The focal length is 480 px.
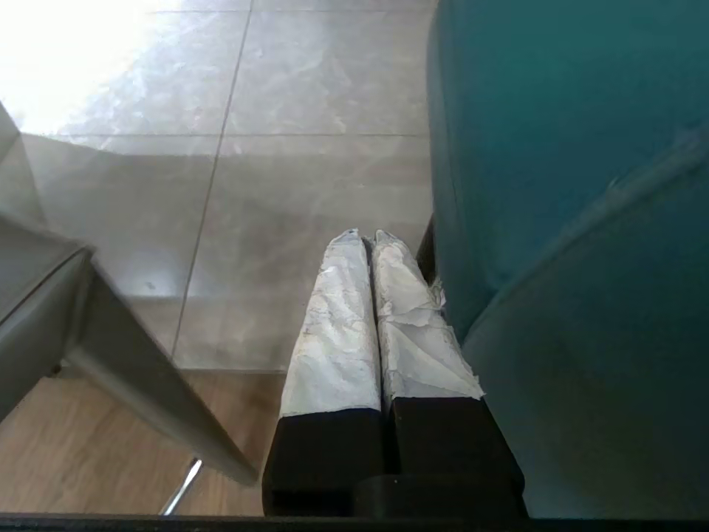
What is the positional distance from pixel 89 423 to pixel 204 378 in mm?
185

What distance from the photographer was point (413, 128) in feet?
3.805

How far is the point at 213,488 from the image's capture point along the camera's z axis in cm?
67.7

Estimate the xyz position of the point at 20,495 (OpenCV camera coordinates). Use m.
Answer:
(-0.480, 0.330, 0.650)

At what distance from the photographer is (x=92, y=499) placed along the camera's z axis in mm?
656

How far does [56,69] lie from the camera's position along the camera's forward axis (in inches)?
48.59

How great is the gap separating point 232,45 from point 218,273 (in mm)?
778

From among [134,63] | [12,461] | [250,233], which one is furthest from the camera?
[134,63]

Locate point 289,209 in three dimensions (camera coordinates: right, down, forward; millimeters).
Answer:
(-134, -115, 989)

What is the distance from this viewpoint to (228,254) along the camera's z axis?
91.4 centimetres

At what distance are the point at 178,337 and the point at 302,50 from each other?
0.901m

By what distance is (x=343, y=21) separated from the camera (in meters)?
1.426

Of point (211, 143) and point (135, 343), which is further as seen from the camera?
point (211, 143)

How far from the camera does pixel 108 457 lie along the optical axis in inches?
27.15

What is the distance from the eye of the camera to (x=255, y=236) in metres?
0.942

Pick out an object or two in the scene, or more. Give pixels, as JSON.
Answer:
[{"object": "teal stool", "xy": [587, 222]}]

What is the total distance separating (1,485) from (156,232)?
1.613ft
